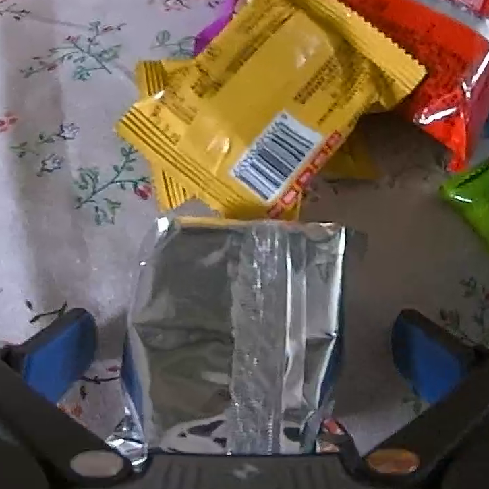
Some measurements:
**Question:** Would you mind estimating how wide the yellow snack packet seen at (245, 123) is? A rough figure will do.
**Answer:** 51 millimetres

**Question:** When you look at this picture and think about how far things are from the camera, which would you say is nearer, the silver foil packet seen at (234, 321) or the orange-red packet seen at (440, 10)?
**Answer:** the silver foil packet

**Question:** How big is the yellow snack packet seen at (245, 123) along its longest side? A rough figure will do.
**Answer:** 81 millimetres

